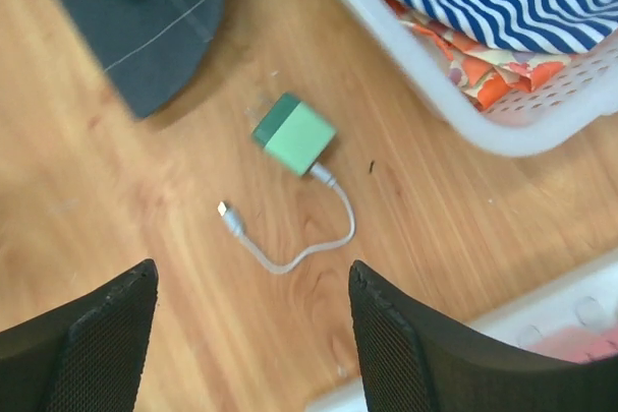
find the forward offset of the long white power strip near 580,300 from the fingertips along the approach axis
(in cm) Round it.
6 cm
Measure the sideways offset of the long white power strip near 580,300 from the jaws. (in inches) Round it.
right by 8 in
